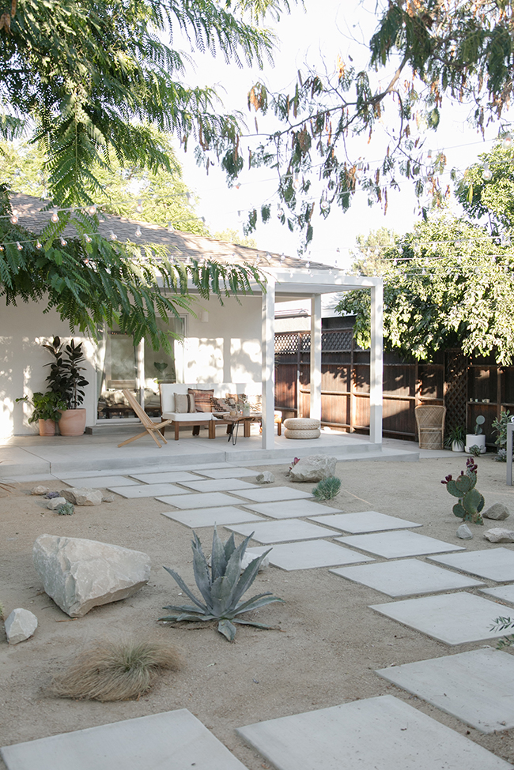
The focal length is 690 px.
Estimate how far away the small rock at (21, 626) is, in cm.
367.0
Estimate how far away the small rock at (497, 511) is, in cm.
675.8
